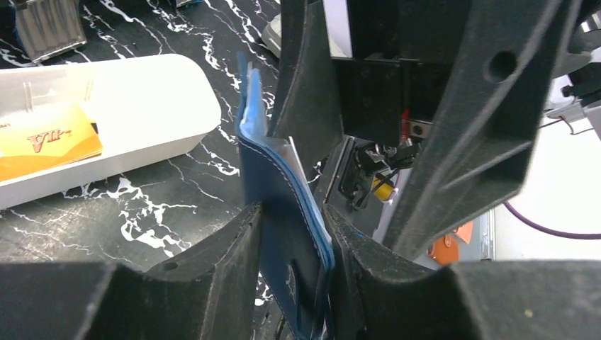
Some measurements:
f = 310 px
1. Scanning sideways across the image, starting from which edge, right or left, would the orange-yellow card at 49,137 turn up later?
right
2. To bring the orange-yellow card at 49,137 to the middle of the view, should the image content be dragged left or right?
right
